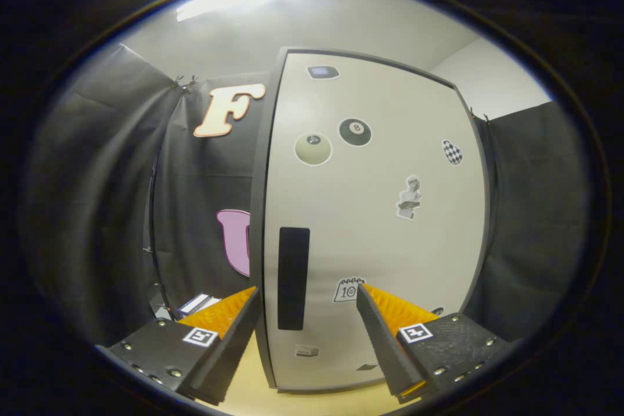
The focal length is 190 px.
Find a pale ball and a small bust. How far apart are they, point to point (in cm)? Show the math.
Pale ball: pixel (313, 149), depth ~ 21.8 cm
Small bust: pixel (410, 197), depth ~ 23.0 cm
Offset across the image ~ 14.4 cm
Depth offset = 23.0 - 21.8 = 1.2 cm
Total distance = sqrt(offset across the image**2 + depth offset**2) = sqrt(14.4**2 + 1.2**2) = 14.4 cm
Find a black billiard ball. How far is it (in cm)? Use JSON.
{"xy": [356, 132], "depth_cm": 22.4}
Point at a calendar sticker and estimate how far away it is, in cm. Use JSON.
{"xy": [347, 289], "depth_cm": 21.9}
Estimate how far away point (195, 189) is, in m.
0.67
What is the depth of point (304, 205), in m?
0.22
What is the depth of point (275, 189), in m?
0.21
